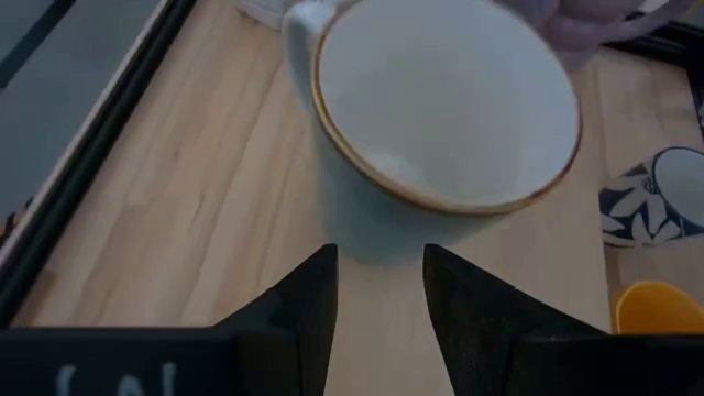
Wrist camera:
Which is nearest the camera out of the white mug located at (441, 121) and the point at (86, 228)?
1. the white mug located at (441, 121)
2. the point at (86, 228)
1. the white mug located at (441, 121)
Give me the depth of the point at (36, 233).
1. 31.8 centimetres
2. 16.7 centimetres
1. 31.8 centimetres
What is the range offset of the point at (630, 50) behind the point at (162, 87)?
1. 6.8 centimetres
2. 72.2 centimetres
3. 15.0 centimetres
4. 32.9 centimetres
3. 15.0 centimetres
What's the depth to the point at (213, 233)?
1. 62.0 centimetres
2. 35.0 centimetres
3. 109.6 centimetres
2. 35.0 centimetres
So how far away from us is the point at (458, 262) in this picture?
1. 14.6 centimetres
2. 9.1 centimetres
2. 9.1 centimetres
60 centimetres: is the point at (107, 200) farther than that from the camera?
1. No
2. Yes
1. No
